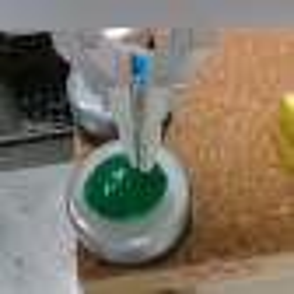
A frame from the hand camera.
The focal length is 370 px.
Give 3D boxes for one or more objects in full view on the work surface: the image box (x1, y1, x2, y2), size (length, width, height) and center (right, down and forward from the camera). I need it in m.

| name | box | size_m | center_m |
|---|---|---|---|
| round silver tin | [66, 140, 189, 262] | [0.067, 0.063, 0.034] | [-0.009, 0.035, 0.212] |

